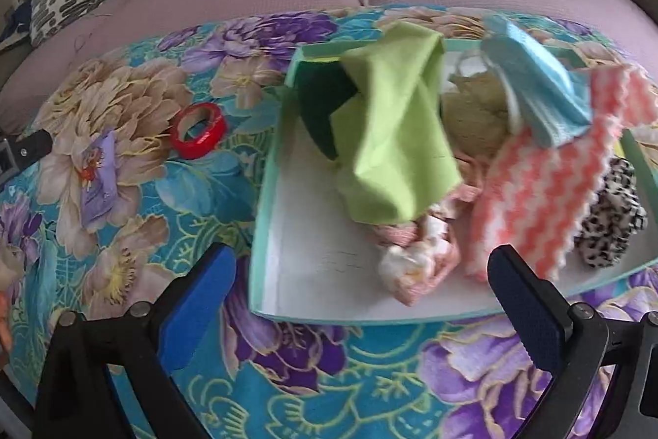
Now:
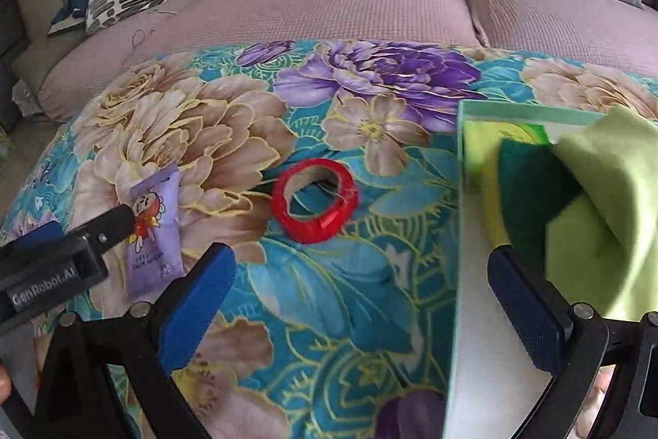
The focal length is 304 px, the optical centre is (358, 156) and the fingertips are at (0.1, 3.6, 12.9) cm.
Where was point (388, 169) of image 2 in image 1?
[250, 104]
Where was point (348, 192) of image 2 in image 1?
[216, 119]
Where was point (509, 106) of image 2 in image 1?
[340, 45]
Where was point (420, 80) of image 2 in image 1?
[287, 39]
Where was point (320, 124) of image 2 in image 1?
[210, 82]
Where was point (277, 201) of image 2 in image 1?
[173, 134]
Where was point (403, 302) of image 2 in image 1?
[248, 186]
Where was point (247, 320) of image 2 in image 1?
[154, 215]
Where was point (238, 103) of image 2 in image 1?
[156, 79]
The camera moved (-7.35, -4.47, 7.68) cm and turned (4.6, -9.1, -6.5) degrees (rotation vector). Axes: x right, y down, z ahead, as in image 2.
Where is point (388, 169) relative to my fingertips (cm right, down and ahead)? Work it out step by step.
Same point in image 1: (250, 104)
Lens distortion: too large to triangulate
Depth: about 20.9 cm
Right of the camera = (x - centre x) * depth / focal length = (388 - 358) * 20.9 / 304 = 2.1 cm
Down from the camera = (y - centre y) * depth / focal length = (169 - 156) * 20.9 / 304 = 0.9 cm
From the fingertips = (right, down, depth) - fingertips = (2.1, 0.9, 20.9) - (0.1, 3.6, 12.9) = (2.0, -2.7, 8.0) cm
Is that point where the fingertips would close? no
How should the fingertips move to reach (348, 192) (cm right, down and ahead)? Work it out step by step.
Same point in image 1: (216, 119)
Lens distortion: too large to triangulate
Depth: about 18.1 cm
Right of the camera = (x - centre x) * depth / focal length = (348 - 358) * 18.1 / 304 = -0.6 cm
Down from the camera = (y - centre y) * depth / focal length = (192 - 156) * 18.1 / 304 = 2.1 cm
From the fingertips = (right, down, depth) - fingertips = (-0.6, 2.1, 18.1) - (0.1, 3.6, 12.9) = (-0.7, -1.5, 5.2) cm
Is that point where the fingertips would close? no
